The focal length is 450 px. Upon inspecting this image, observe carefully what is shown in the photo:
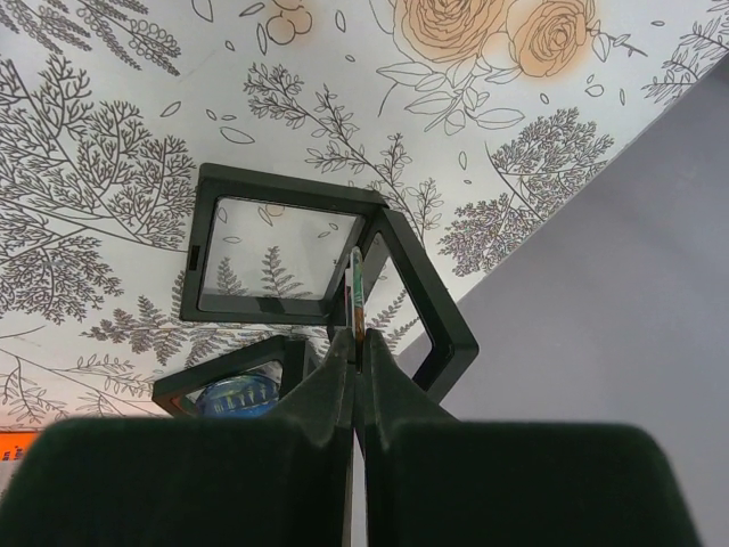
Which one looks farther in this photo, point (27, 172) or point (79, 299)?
point (79, 299)

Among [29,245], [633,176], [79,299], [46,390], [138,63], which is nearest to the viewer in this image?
[138,63]

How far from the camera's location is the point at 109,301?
0.179 meters

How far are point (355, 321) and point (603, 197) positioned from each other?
174 millimetres

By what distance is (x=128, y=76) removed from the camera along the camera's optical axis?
0.126 metres

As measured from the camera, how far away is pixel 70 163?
0.138 meters

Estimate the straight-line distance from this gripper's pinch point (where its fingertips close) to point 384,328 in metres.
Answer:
0.094

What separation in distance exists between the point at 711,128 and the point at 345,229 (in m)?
0.179

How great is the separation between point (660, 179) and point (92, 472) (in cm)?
26.1

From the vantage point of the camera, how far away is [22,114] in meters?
0.125

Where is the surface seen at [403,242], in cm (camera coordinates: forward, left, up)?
(15.5, -1.3, 1.3)

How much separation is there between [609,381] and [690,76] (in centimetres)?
14.0

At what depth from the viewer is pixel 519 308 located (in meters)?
0.268

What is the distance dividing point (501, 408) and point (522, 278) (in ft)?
0.256

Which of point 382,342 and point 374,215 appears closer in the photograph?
point 382,342

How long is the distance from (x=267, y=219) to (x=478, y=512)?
15.5 centimetres

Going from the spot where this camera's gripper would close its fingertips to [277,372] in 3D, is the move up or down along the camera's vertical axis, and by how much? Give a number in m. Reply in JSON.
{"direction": "down", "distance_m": 0.028}

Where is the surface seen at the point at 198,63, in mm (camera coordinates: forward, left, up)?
(128, 48, 62)

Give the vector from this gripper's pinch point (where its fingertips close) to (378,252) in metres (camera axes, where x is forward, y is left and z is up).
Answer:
(0.027, -0.007, 0.029)

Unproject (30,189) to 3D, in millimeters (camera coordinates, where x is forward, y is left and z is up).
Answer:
(140, 106, 28)

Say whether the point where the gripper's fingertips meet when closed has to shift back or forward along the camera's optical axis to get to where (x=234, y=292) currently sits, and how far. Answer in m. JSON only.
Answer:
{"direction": "forward", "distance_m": 0.045}

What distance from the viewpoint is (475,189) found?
192 millimetres

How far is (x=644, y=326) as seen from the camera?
0.217 m

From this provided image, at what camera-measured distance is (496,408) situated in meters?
0.265

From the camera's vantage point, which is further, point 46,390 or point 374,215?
point 46,390

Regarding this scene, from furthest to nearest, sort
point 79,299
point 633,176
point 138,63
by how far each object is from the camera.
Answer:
point 633,176, point 79,299, point 138,63

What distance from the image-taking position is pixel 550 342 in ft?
0.819
